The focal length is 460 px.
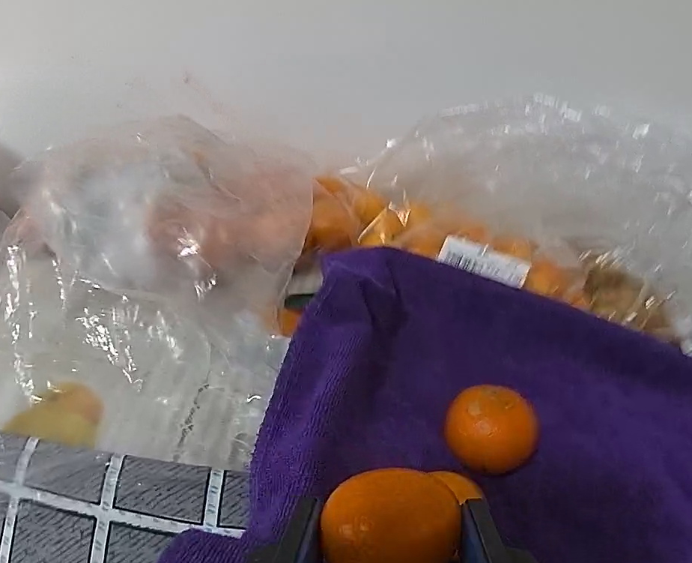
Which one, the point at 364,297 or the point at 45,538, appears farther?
the point at 364,297

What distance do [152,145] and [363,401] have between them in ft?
0.590

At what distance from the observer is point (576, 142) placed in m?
0.276

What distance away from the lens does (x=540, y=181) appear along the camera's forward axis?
0.308 metres

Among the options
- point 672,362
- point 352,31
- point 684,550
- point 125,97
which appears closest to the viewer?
point 684,550

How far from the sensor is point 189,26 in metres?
0.317

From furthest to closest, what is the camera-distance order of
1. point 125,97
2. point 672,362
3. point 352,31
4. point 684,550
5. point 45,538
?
point 125,97, point 352,31, point 672,362, point 684,550, point 45,538

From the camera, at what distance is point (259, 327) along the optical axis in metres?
0.204

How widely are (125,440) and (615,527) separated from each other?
229 millimetres

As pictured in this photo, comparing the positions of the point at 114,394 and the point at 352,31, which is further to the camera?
the point at 352,31

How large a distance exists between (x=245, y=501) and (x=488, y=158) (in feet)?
0.848

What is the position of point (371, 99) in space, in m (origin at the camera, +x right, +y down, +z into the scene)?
(0.016, -0.143, 0.340)

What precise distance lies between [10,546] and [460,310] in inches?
9.86

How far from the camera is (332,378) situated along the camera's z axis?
177mm

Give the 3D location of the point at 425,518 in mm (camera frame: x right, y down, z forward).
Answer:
(18, 54, 94)

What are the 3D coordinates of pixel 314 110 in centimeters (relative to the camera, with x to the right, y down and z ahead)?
(-2.7, -13.7, 35.0)

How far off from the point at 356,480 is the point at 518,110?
10.09 inches

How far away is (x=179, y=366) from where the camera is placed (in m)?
0.200

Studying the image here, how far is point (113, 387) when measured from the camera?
18.8 cm

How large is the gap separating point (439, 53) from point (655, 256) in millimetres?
224

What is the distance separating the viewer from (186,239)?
0.728 ft

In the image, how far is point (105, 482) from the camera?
15.0cm

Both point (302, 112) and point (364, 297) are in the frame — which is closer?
point (364, 297)
